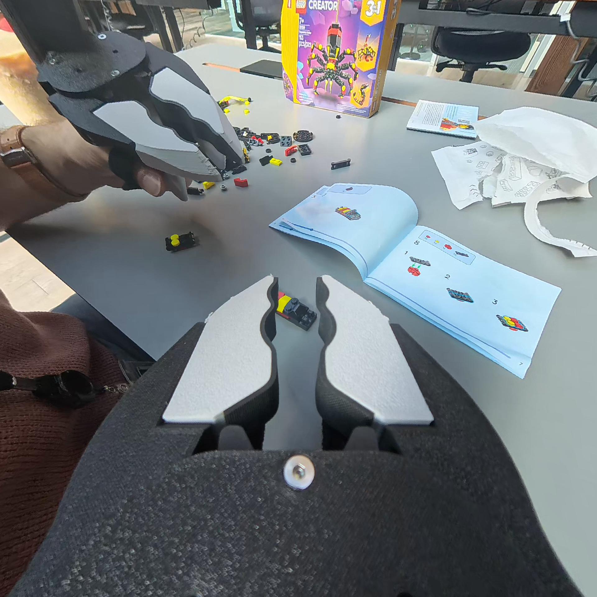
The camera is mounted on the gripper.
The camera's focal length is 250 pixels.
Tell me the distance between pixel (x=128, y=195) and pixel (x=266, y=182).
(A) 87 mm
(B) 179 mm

B

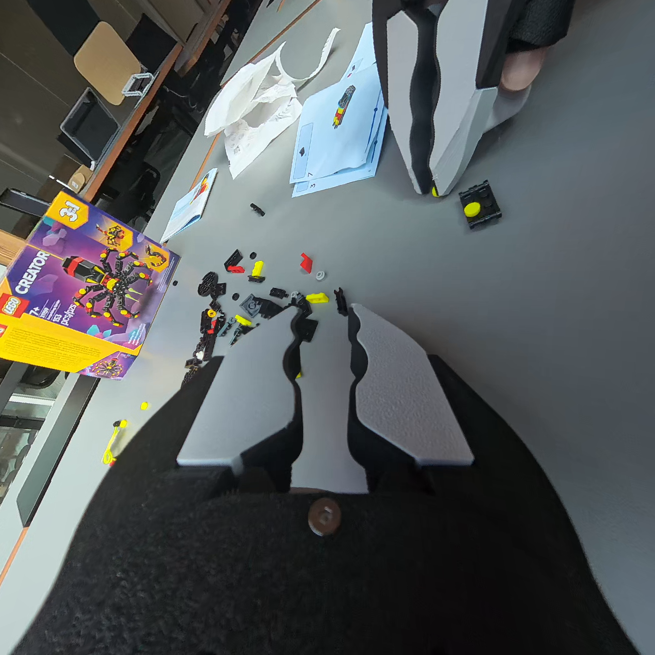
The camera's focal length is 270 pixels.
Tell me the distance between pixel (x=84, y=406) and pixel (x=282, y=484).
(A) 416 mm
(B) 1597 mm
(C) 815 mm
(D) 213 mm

A

